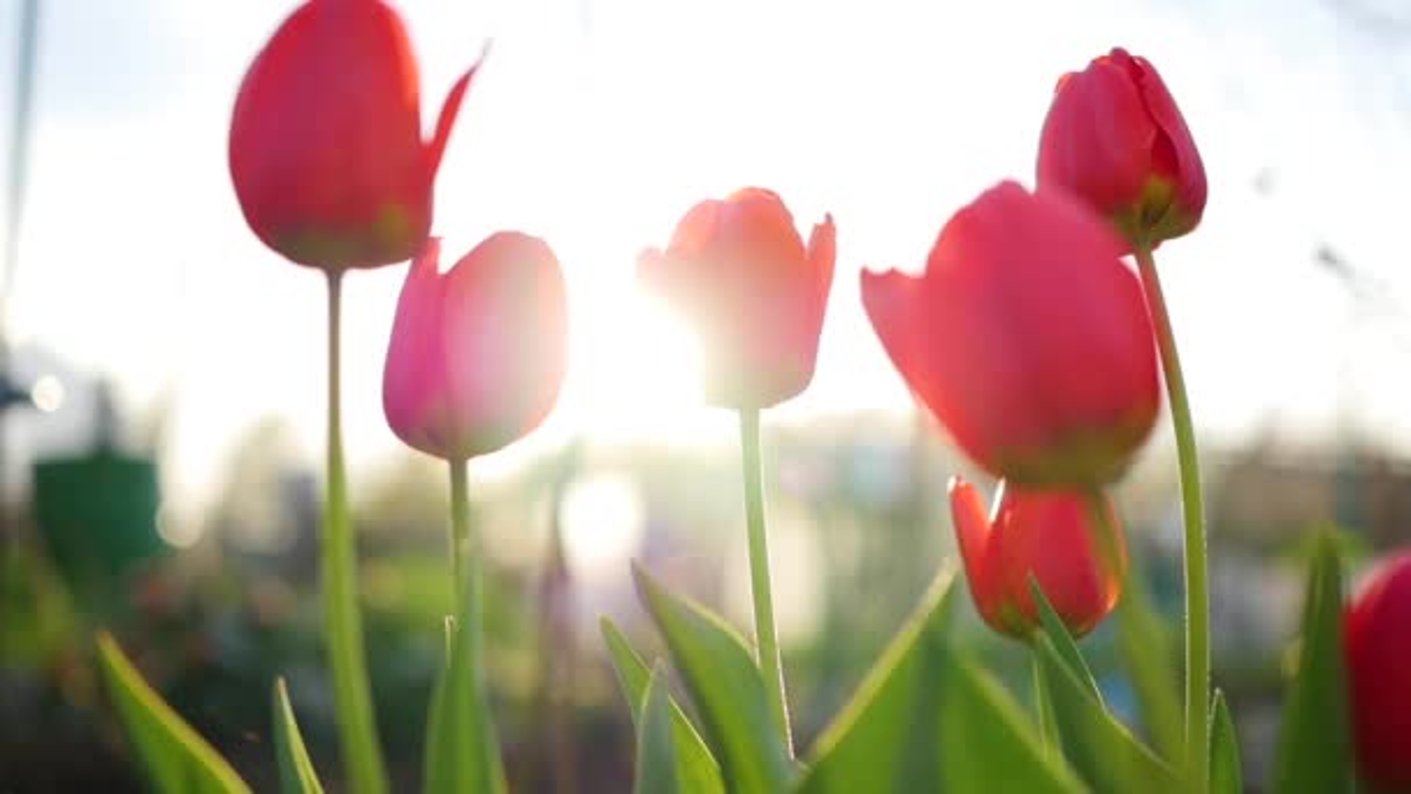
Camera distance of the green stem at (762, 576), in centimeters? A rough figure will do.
Approximately 65 cm
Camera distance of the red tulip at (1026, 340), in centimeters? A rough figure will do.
Approximately 54 cm
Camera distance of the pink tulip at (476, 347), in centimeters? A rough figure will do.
Approximately 68 cm
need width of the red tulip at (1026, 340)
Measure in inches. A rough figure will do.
Approximately 2 in
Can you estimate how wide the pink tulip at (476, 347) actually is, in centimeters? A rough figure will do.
Approximately 5 cm
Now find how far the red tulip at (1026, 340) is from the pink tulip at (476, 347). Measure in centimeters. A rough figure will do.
Approximately 19 cm
